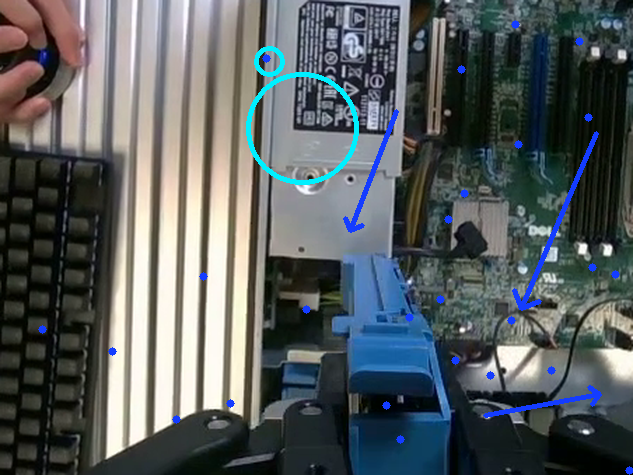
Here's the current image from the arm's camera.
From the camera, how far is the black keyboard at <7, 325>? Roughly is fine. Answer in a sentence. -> Its depth is about 42 centimetres.
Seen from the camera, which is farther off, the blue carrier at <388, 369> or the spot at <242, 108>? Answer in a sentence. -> The spot at <242, 108> is farther.
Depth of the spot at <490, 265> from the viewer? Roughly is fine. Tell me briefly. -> About 43 centimetres.
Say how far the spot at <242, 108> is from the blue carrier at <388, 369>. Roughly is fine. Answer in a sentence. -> The distance is about 35 centimetres.
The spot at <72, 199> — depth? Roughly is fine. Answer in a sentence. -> It's 42 centimetres away.
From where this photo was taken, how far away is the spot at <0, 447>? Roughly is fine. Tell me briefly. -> About 43 centimetres.
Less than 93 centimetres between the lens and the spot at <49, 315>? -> Yes
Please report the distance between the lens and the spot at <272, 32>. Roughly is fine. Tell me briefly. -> Approximately 27 centimetres.
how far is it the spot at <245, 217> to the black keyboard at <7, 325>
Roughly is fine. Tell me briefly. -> About 19 centimetres.
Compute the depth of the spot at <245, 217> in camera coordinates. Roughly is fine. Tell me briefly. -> About 45 centimetres.
